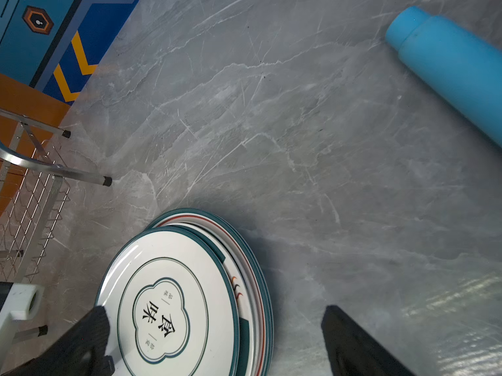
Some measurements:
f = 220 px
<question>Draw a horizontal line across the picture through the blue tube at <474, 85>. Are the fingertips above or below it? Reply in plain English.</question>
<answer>The fingertips appear below the blue tube at <474, 85> in the picture.</answer>
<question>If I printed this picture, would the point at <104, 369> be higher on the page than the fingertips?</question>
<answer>No.</answer>
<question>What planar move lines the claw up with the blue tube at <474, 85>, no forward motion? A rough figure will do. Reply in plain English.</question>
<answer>Jog 6 in right and 3 in up.</answer>
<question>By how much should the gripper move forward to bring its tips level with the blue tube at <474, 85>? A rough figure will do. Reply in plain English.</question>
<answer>4 in ahead.</answer>
